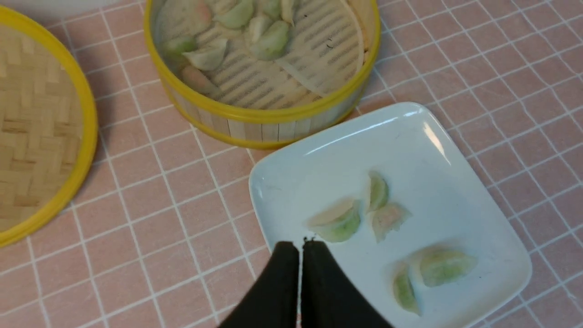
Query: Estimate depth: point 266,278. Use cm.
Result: 9.2
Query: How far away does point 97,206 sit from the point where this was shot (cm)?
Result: 43.2
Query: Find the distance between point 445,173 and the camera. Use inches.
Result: 18.3
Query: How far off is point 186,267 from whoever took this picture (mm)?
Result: 412
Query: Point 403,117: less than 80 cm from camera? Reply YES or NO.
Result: YES.
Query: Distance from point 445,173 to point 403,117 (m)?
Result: 0.079
